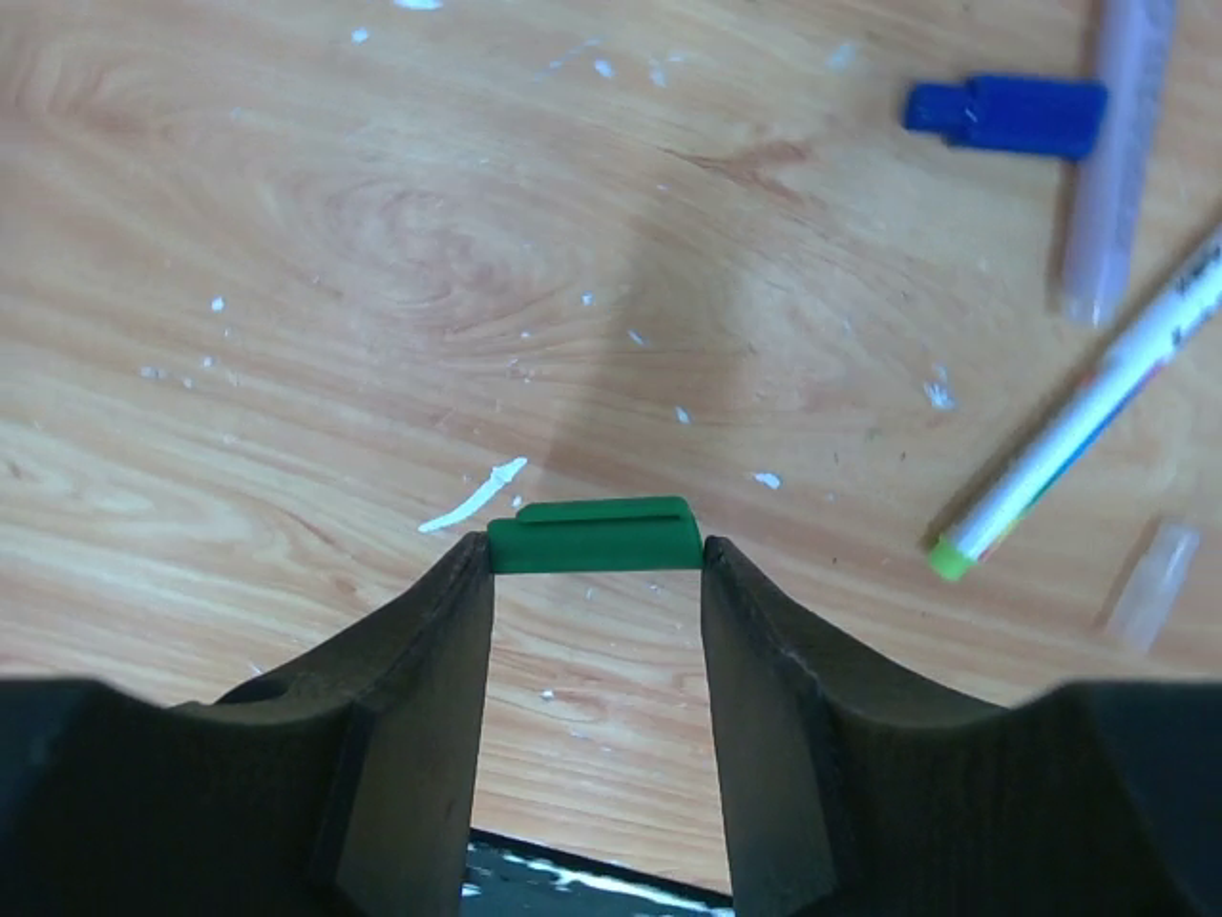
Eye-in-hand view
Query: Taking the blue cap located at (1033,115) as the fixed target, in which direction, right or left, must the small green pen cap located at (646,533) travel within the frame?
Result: right
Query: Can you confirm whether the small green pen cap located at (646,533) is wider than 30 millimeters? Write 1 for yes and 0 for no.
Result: 0
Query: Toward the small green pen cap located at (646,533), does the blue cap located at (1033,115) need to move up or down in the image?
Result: down
